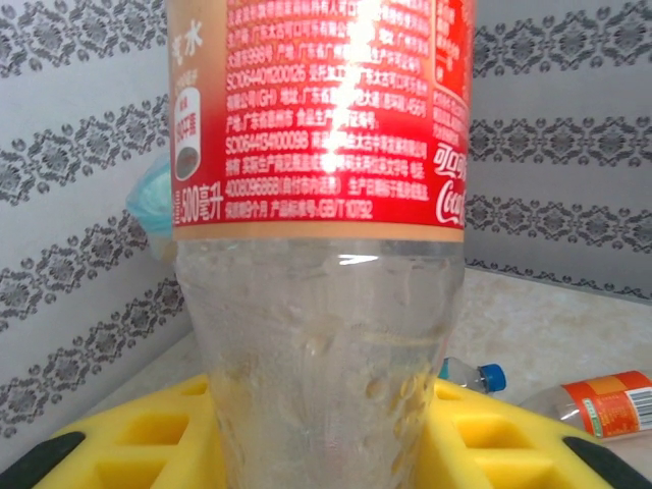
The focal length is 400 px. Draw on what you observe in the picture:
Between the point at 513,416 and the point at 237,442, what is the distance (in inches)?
1.90

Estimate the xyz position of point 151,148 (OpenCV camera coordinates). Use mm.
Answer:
(-256, -152, 609)

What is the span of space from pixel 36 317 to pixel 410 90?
612 mm

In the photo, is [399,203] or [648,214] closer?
[399,203]

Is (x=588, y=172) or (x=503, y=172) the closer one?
(x=588, y=172)

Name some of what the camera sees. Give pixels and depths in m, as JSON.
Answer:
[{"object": "blue-capped bottle", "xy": [474, 375], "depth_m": 0.464}, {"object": "red label", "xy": [321, 205], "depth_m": 0.057}]

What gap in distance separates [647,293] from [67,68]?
0.885m

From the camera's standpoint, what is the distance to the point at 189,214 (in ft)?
0.217

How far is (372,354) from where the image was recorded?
61 millimetres

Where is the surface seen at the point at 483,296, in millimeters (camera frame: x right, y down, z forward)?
(258, 77, 628)

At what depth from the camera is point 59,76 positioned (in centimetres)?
50.0

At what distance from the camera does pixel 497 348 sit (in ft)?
1.754

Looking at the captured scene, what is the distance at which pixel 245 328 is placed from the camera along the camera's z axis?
2.40 inches

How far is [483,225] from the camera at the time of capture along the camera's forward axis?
721mm

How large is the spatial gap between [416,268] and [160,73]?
65.1cm

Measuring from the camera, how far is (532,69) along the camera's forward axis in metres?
0.557

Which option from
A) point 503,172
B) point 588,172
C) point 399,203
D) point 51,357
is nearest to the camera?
point 399,203

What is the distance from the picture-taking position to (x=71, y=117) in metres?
0.518
